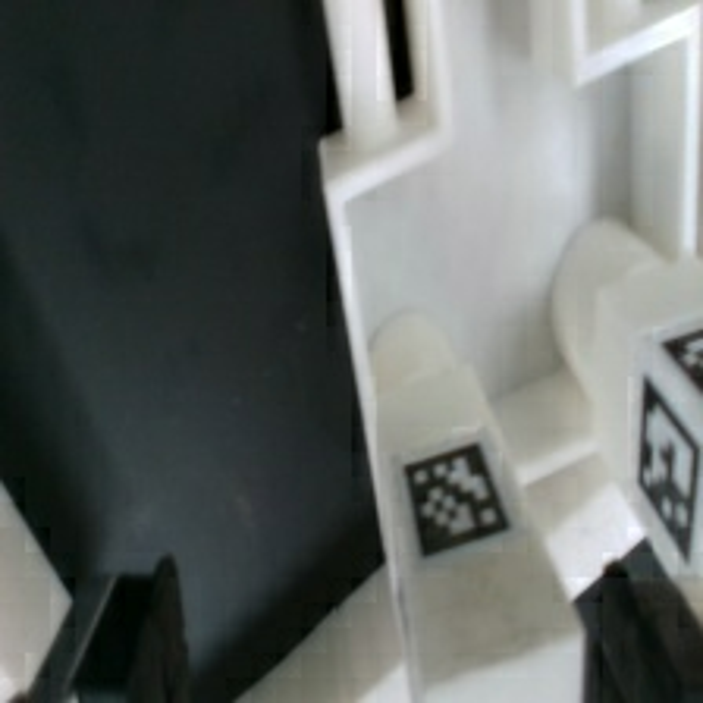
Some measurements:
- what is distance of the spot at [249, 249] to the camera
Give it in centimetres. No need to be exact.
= 16
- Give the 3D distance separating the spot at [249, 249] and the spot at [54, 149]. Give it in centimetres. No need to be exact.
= 6
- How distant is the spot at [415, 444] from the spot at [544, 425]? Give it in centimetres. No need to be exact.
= 6
